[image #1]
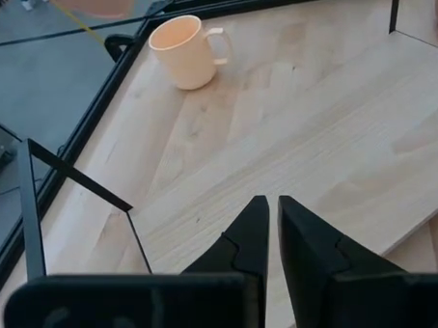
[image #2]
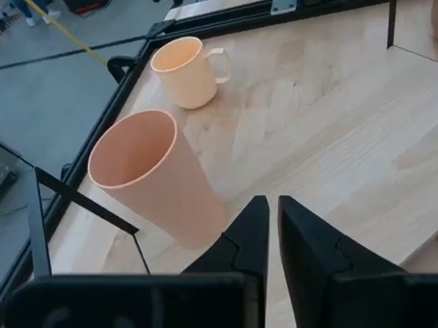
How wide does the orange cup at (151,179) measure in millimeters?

About 67 mm, judging by the image.

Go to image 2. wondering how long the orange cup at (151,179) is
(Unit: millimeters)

I make the orange cup at (151,179) about 142 mm.

